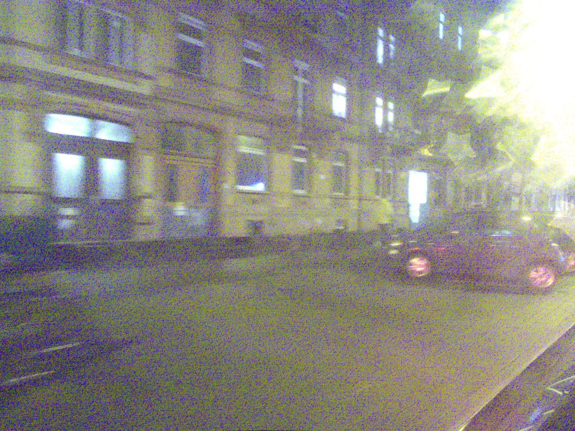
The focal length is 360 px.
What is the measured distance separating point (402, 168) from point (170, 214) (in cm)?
1438

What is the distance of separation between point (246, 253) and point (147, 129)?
16.7ft

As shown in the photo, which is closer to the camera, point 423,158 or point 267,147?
point 267,147

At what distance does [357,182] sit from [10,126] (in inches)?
575

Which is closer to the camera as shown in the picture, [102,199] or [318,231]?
[102,199]

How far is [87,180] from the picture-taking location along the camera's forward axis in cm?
1028

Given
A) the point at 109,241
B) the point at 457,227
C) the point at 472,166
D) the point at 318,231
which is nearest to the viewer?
the point at 457,227

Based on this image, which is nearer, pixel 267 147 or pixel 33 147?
pixel 33 147

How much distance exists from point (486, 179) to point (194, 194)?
86.6 ft

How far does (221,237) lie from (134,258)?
4.48 meters

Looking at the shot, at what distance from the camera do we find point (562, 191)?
48624 mm

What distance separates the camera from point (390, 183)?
70.3 ft

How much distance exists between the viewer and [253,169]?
65.2ft

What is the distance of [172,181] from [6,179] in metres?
4.64

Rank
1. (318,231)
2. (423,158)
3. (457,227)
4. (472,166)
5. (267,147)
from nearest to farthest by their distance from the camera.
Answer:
(457,227), (267,147), (318,231), (423,158), (472,166)

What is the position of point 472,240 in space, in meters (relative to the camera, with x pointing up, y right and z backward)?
(-0.50, 3.82, -7.58)

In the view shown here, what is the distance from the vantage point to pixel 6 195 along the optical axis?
8793mm

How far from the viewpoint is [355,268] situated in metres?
8.33

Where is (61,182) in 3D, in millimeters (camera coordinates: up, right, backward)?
(895, -6404, -9849)

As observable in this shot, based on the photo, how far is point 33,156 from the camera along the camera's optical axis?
9.06m

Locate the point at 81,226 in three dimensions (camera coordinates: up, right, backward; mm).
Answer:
(-294, -6029, -10191)

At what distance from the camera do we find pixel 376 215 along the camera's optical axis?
12.0 meters

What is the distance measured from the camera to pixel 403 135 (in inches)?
764
